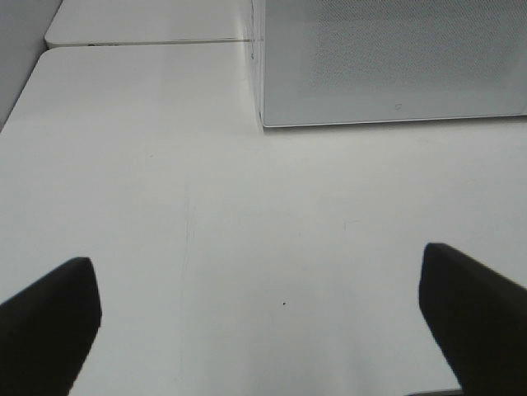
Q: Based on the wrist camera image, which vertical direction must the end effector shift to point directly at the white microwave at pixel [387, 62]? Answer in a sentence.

To point right at the white microwave at pixel [387, 62], the image-frame shift for the gripper is up.

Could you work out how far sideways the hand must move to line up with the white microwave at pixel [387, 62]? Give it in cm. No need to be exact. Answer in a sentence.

The horizontal offset in the image from the tool tip to the white microwave at pixel [387, 62] is 15 cm to the right.

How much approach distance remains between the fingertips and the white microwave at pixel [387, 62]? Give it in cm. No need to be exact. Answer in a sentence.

Measured along the approach axis, the fingertips are short of the white microwave at pixel [387, 62] by 39 cm.

